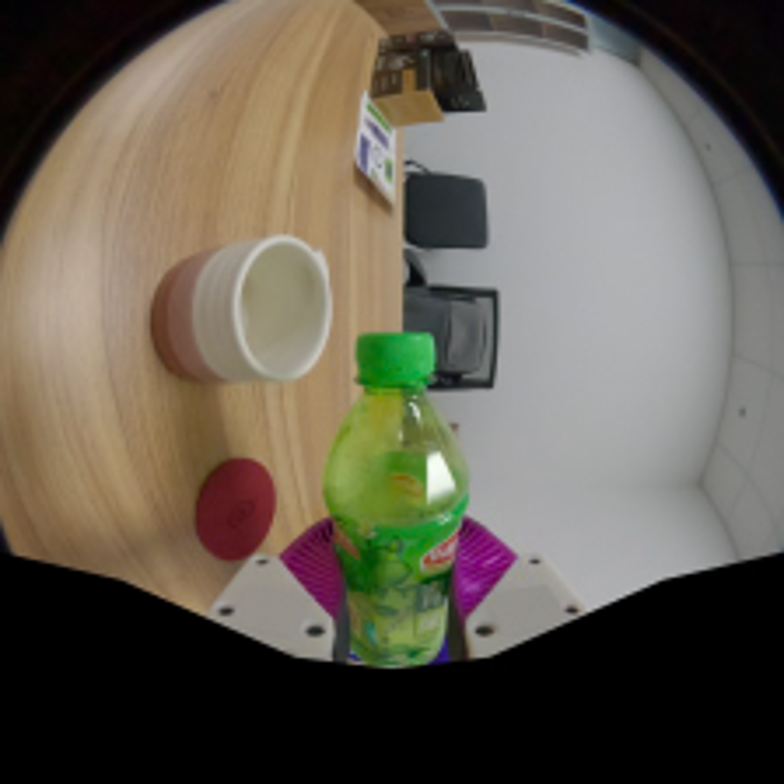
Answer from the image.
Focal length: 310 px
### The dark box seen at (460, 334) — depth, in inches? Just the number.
41.8

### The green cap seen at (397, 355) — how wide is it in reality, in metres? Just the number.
0.017

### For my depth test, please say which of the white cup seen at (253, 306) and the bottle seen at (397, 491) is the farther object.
white cup

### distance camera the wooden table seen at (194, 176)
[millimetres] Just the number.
126

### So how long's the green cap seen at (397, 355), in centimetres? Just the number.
2.5

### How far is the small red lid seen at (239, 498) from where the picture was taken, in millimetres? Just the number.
207

